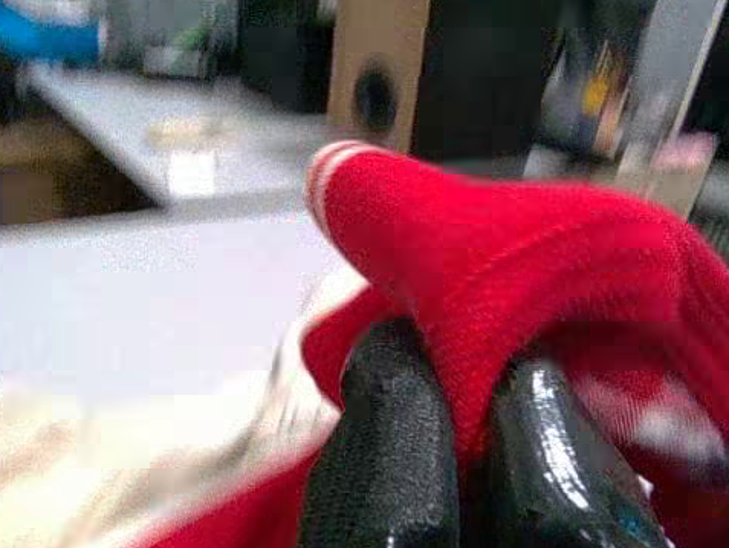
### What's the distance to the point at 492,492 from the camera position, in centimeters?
6.4 cm

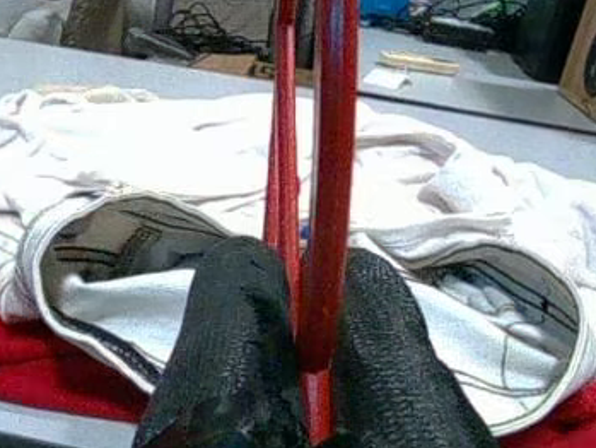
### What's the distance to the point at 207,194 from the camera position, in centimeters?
40.5 cm

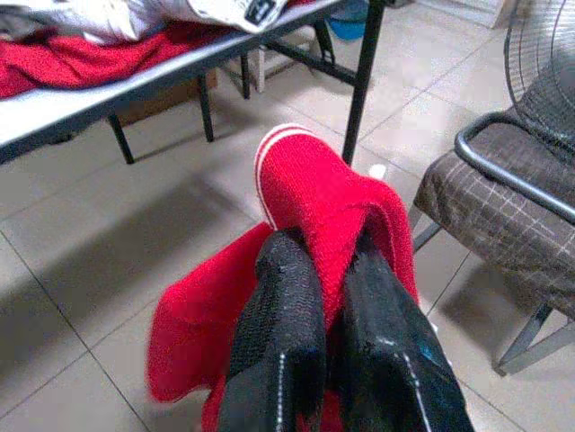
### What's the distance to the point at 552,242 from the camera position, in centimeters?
61.3 cm

